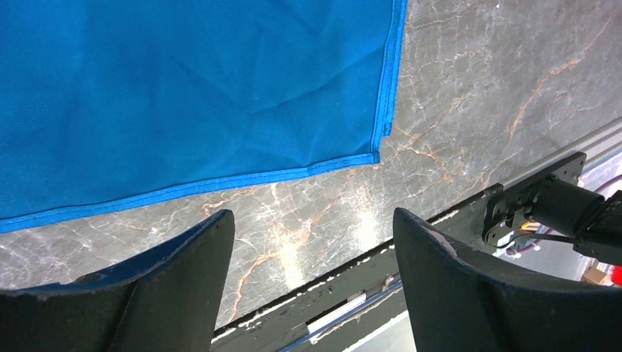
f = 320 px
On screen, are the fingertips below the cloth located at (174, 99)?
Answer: yes
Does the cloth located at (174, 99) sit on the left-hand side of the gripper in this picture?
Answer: yes
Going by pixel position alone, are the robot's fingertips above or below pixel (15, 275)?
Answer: above
